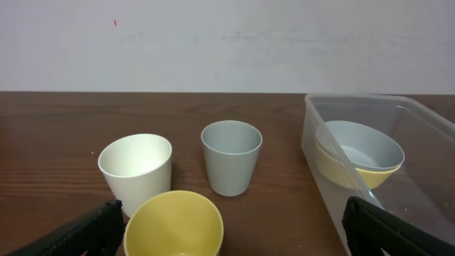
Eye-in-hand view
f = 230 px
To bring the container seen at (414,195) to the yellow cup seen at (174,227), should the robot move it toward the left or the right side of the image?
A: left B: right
A
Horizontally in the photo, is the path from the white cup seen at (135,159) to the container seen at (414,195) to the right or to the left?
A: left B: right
B
